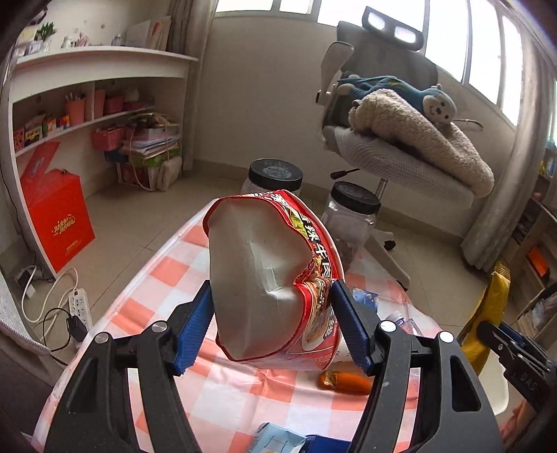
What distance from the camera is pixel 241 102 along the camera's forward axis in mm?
1039

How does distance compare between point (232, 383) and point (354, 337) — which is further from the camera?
point (232, 383)

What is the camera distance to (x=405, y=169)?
0.386 metres

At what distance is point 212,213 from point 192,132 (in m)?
1.203

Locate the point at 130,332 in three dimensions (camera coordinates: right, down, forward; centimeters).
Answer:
(-20.5, 14.6, 23.0)

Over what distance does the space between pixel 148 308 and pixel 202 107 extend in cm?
118.9

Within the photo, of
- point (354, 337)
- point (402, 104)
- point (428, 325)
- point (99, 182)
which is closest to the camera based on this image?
point (354, 337)

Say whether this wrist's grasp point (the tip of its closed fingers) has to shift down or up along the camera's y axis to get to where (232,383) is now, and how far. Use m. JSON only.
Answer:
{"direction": "down", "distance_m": 0.157}

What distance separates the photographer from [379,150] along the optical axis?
39.5cm

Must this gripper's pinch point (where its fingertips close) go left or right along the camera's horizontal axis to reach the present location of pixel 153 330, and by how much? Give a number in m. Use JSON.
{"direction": "left", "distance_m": 0.047}

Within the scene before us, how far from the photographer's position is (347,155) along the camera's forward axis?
456 mm

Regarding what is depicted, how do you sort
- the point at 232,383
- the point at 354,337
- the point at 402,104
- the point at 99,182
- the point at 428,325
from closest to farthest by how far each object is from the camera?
the point at 354,337 < the point at 232,383 < the point at 428,325 < the point at 402,104 < the point at 99,182

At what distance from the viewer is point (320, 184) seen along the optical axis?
1.241 meters

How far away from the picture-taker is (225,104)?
3.458ft

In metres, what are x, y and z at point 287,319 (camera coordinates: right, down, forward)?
(0.006, 0.040, 0.091)

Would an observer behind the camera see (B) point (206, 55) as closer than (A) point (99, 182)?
Yes

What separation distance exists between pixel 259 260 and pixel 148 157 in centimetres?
106.3

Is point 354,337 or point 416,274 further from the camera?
point 416,274

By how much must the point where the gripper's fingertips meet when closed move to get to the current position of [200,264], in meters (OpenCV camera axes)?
(-0.134, 0.027, 0.241)

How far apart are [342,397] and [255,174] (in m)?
0.357

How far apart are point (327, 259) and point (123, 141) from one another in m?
1.232

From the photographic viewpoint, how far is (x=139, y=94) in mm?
873

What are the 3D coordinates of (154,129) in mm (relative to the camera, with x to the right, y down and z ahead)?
(-605, -512, 875)

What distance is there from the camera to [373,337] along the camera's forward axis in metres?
0.068

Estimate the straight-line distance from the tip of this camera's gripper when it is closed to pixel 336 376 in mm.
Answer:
206

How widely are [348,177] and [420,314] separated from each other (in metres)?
0.977

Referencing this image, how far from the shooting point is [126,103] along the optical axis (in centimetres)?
79.9
